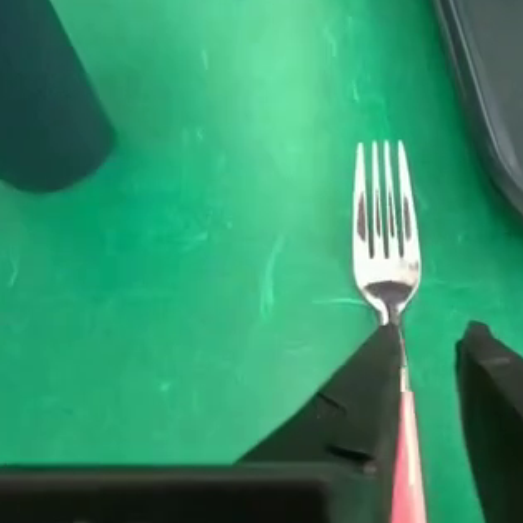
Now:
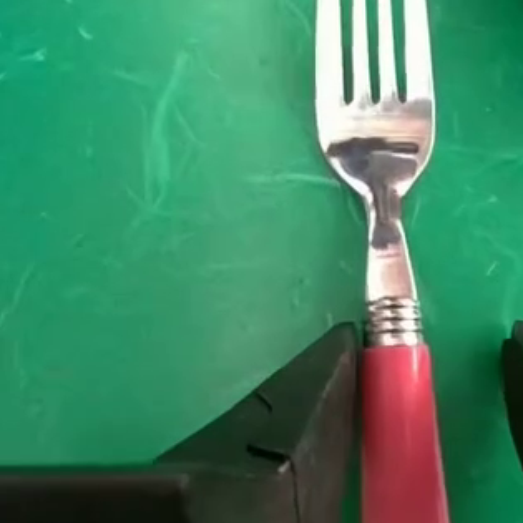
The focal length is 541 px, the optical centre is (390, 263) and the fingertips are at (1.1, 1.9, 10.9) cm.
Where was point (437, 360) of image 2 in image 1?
[419, 409]
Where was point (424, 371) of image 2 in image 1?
[410, 411]
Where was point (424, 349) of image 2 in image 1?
[413, 396]
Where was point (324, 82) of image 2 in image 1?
[358, 243]
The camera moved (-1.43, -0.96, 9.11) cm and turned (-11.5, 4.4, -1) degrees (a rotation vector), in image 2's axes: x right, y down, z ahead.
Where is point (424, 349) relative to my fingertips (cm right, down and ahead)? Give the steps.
Match in image 1: (413, 396)
Lens distortion: small
Without the rotation = (413, 396) rotated by (11.5, -4.4, 1) degrees = (370, 285)
Disparity in y = 285 - 349 = -64 px
Pixels from centre = 285 - 263 = 22 px
Depth = (focal length * move down - pixels from centre * move ahead) / disparity = (541 * (-0.96) - 22 * 9.11) / (-64) = (-519.36 - 200.42) / (-64) = -719.78 / (-64) = 11.2 cm
Right of the camera = (x - centre x) * depth / focal length = (424 - 390) * 11.2 / 541 = 0.7 cm
Down from the camera = (y - centre y) * depth / focal length = (349 - 263) * 11.2 / 541 = 1.8 cm
From the fingertips = (right, down, depth) - fingertips = (0.7, 1.8, 11.2) - (1.1, 1.9, 10.9) = (-0.4, -0.1, 0.3) cm
Is that point where the fingertips would close? yes
